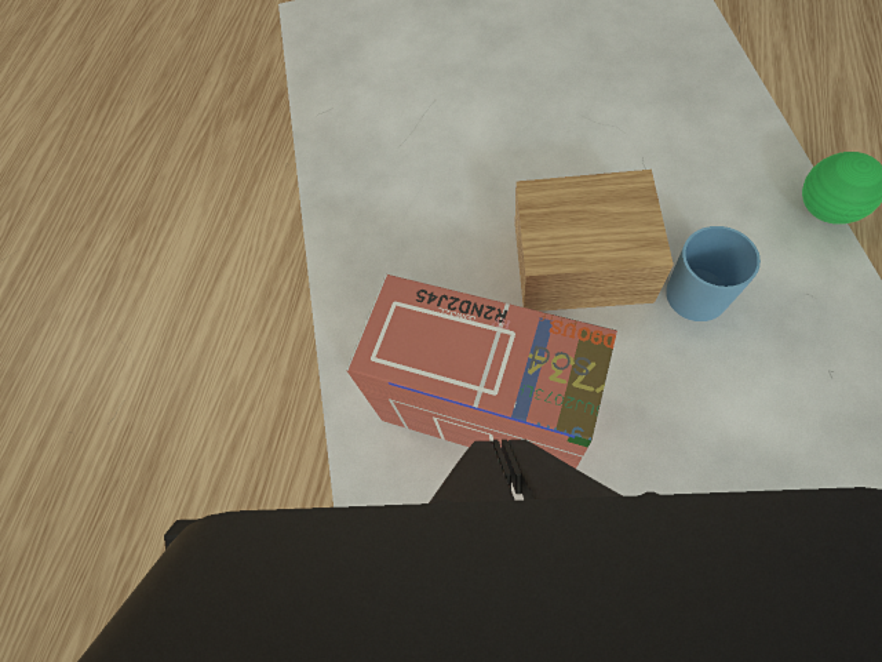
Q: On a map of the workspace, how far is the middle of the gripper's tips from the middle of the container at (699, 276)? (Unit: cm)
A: 18.2
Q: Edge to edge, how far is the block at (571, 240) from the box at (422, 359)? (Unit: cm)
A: 3.9
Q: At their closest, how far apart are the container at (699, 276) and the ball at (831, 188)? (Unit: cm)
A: 6.6
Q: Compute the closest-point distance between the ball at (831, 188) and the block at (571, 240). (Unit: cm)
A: 9.6
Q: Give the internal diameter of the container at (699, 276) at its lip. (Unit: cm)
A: 3.7
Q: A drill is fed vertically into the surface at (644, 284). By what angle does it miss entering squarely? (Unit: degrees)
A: 90
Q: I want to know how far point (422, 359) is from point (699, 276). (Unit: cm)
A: 19.9
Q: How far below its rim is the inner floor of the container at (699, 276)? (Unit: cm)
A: 4.2
